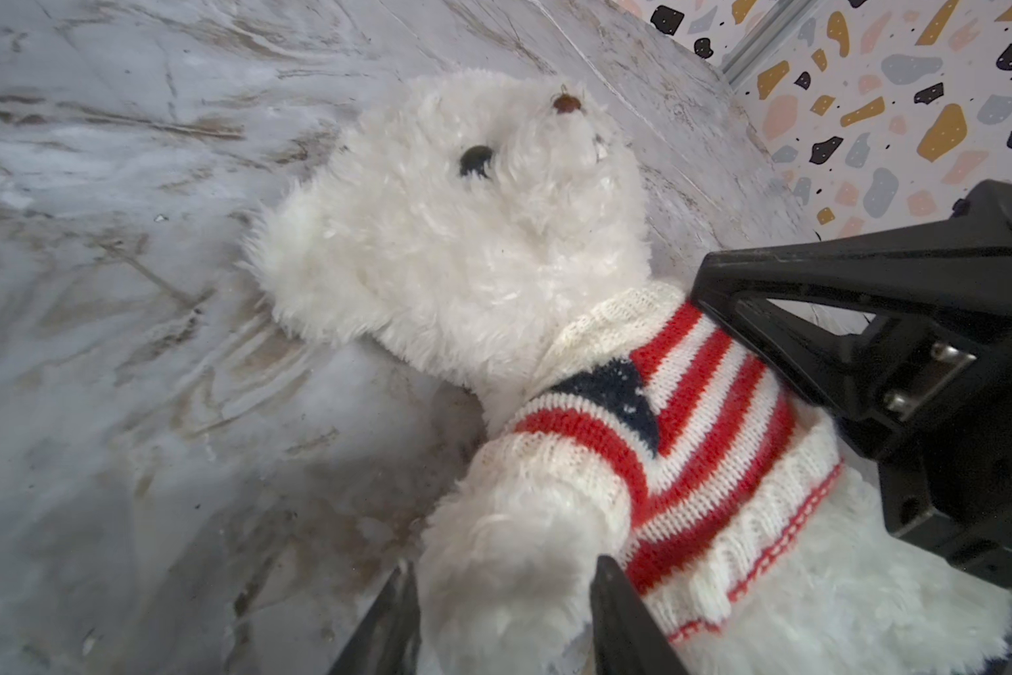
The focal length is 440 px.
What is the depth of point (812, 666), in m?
0.132
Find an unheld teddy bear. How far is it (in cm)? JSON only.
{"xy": [458, 243], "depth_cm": 14.4}
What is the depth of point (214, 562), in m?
0.130
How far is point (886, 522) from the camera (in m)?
0.136
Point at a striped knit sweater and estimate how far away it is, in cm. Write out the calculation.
Pixel: (664, 418)
Edges: (548, 356), (780, 554)
Apparent size = sqrt((780 - 548)**2 + (554 - 356)**2) = 305 px
Real size ~ 9.0 cm
Depth = focal length * real size / apparent size = 440 * 9.0 / 305 = 13.0 cm
